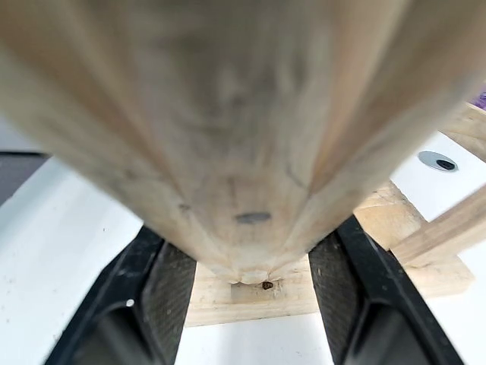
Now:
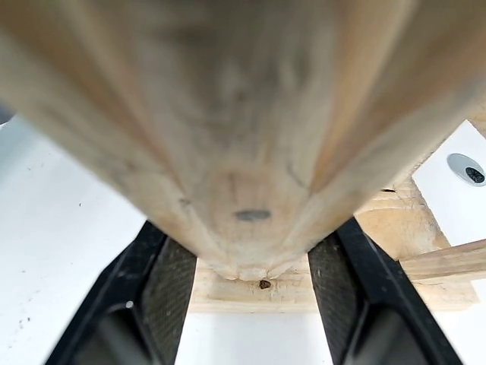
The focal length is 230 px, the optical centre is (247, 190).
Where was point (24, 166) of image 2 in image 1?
[47, 214]
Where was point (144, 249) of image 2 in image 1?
on the gripper
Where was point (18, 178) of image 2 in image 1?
[42, 223]
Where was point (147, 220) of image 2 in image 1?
on the gripper
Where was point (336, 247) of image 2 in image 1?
on the gripper
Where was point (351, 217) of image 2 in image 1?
on the gripper
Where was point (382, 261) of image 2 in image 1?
on the gripper
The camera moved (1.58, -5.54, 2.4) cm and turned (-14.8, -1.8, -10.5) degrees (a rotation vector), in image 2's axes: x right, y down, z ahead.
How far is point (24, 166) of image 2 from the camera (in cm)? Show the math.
In image 1: (47, 214)
Lens distortion: small
With the camera's turn undone = (47, 214) rotated by (14.8, 1.8, 10.5) degrees = (59, 118)
Shift in y = 118 - 166 = -48 px
Pixels from centre = 118 - 190 = -72 px
Depth = (focal length · move down - pixels from centre · move ahead) / shift = (230 · (-5.54) - (-72) · 2.4) / (-48) = (-1274.2 - (-172.8)) / (-48) = -1101.4 / (-48) = 22.9 cm
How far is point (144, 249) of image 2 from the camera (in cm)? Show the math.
In image 1: it moves with the camera, so can't triangulate
Depth ≈ 6.2 cm
